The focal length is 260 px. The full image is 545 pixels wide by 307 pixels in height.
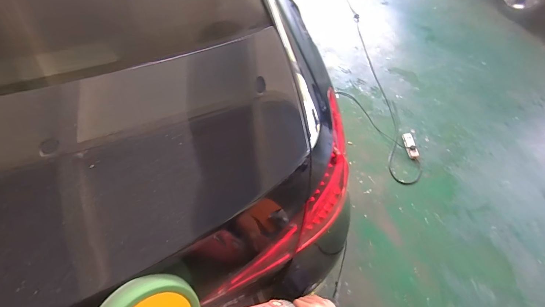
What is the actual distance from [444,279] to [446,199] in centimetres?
42.9

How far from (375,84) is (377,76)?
9.2 cm

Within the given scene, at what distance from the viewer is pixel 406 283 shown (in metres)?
1.255

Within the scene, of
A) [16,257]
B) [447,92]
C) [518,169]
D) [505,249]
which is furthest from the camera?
[447,92]

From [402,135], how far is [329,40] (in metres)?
1.023

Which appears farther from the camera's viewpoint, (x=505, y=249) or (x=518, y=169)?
(x=518, y=169)

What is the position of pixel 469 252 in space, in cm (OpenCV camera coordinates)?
(100.3, 50.2, 131.8)

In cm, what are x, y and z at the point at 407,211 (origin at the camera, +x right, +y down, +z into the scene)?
(74.8, 32.0, 144.4)

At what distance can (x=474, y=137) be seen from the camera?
1.634m

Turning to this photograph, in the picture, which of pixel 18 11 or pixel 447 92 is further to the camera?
pixel 447 92

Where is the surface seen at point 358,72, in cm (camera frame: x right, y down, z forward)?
(66.3, -62.0, 198.8)

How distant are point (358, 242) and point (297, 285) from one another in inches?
21.54

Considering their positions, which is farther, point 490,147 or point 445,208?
point 490,147

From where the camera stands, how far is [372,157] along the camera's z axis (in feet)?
5.373

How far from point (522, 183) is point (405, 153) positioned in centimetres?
65.9

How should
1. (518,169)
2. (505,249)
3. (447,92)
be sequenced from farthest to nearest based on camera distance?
(447,92)
(518,169)
(505,249)

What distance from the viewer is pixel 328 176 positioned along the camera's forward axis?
60.6 centimetres

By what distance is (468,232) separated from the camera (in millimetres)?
1372

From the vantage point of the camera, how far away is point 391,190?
151.0 centimetres

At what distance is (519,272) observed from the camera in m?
1.273

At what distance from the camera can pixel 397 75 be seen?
1936 mm

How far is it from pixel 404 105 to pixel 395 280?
1.147m

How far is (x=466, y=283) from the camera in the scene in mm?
1236
